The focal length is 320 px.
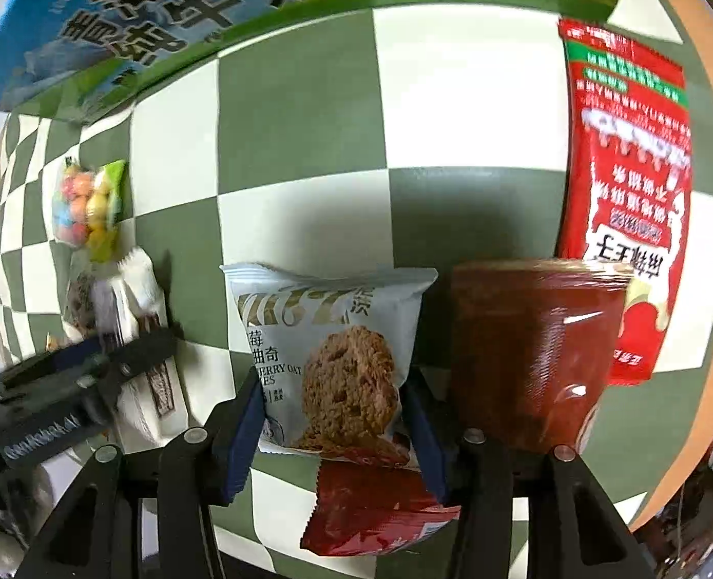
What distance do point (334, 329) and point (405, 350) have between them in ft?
0.077

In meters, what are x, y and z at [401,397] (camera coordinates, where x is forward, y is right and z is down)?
(0.103, 0.016, 0.036)

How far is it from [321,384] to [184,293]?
95 millimetres

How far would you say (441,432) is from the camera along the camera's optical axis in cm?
8.0

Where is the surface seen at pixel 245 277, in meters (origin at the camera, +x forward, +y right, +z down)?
(0.122, -0.044, -0.005)

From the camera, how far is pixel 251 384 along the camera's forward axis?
10.4 centimetres

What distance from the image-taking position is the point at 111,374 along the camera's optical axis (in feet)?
0.321

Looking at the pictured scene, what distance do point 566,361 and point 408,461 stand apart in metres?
0.064

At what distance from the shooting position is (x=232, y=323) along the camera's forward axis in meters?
0.142

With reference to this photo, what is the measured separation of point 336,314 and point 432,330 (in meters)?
0.037

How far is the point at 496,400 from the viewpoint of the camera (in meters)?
0.094

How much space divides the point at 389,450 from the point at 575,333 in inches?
2.87

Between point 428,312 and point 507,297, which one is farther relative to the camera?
point 428,312

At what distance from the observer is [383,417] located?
97mm

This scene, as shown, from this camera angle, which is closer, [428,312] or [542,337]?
[542,337]

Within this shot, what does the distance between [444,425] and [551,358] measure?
1.62 inches

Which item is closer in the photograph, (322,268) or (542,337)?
(542,337)

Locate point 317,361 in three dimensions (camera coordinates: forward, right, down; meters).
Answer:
(0.104, -0.013, 0.024)

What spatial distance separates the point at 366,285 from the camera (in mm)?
104

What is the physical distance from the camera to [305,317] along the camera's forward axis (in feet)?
0.343

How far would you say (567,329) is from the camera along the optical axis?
84mm
